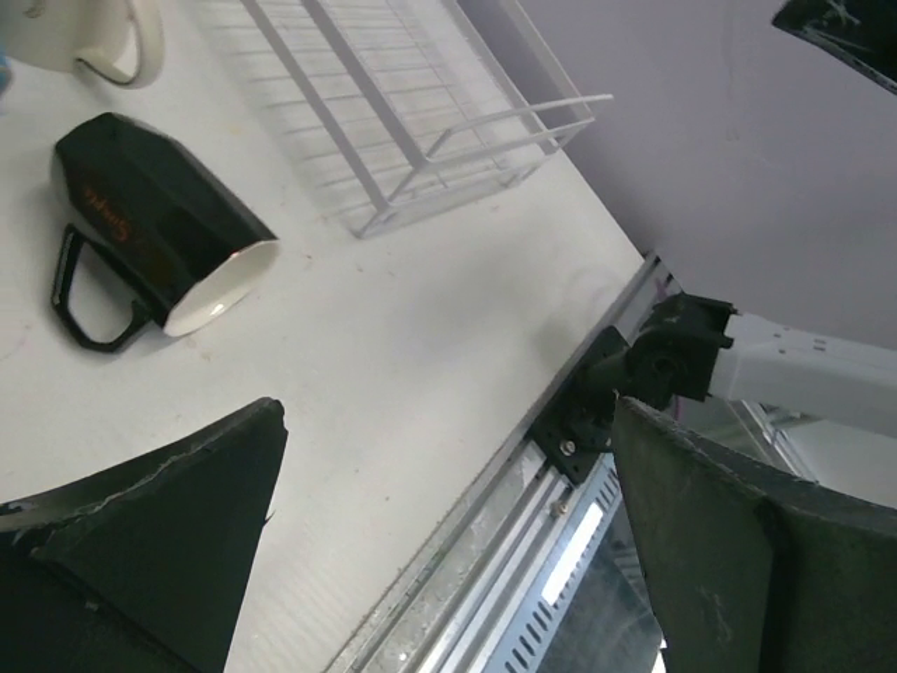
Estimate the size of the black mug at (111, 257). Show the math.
Real size ≈ 11.4 cm
Edges: (56, 313), (203, 166)
Size in pixels = √((203 − 56)² + (313 − 166)²) = 208 px
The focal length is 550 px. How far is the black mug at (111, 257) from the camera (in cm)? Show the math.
Distance = focal length × real size / size in pixels = 550 × 11.4 / 208 = 30.1 cm
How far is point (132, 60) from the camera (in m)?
0.394
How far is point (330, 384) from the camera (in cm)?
38.8
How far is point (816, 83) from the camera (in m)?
0.571
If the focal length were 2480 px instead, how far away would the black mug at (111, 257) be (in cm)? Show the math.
Distance = focal length × real size / size in pixels = 2480 × 11.4 / 208 = 135.9 cm
